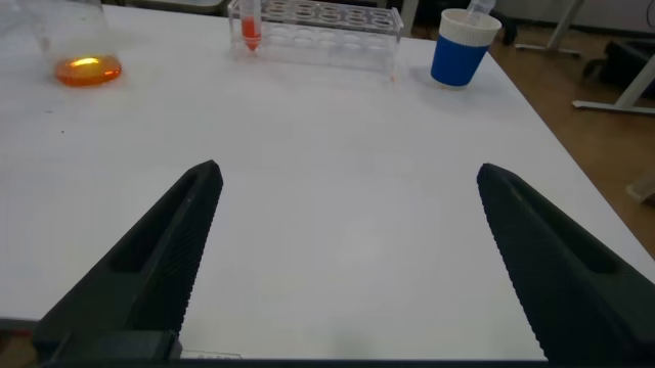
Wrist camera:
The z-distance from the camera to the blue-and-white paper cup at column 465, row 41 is 431 millimetres.
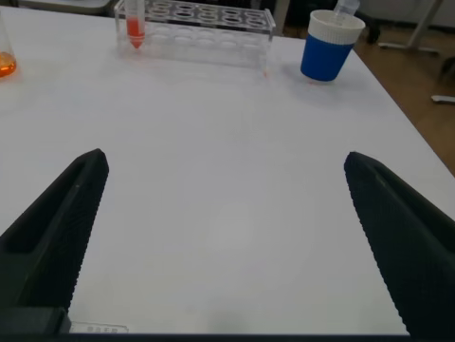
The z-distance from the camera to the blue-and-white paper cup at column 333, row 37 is 433 millimetres.
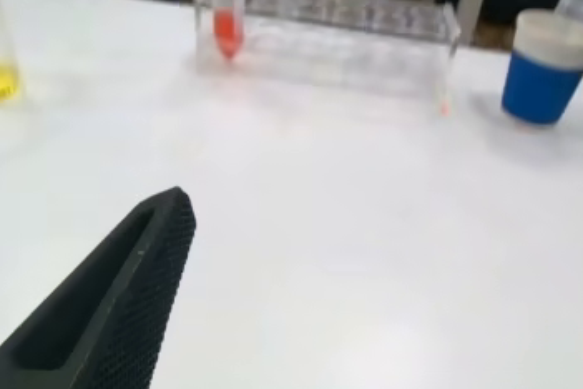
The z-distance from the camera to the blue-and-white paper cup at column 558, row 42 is 458 millimetres.
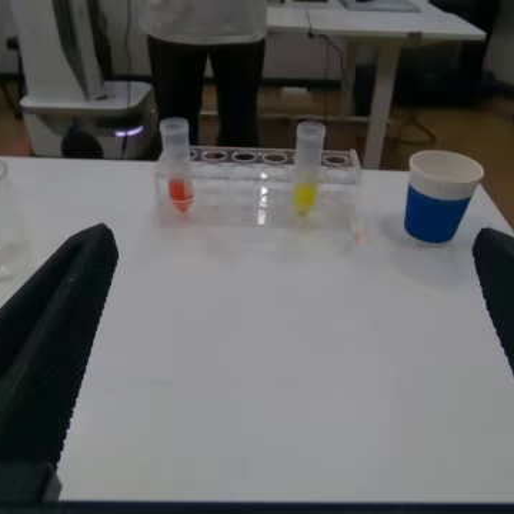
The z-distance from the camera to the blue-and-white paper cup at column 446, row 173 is 516 millimetres.
